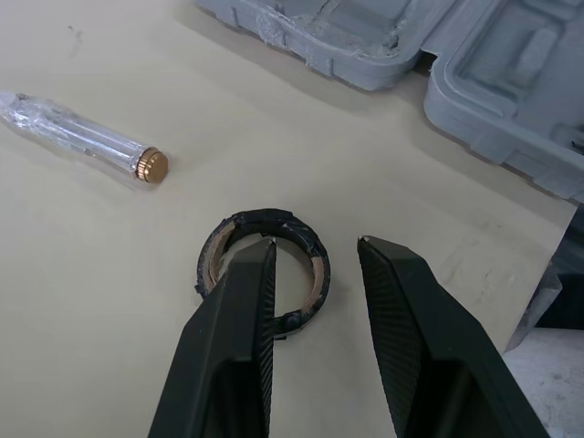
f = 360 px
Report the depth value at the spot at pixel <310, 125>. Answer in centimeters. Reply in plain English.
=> The spot at pixel <310, 125> appears at a camera distance of 13.6cm.
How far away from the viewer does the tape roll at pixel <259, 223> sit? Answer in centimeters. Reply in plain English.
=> The distance between the lens and the tape roll at pixel <259, 223> is 11.7cm.
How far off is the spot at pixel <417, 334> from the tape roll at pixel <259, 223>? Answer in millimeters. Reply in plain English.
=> Measured in 3D, the distance from the tape roll at pixel <259, 223> to the spot at pixel <417, 334> is 67mm.
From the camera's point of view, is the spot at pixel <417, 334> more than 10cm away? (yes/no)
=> no
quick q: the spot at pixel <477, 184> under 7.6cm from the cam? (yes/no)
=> no
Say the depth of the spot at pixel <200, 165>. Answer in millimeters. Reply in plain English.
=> Looking through the camera, the spot at pixel <200, 165> is about 130mm away.
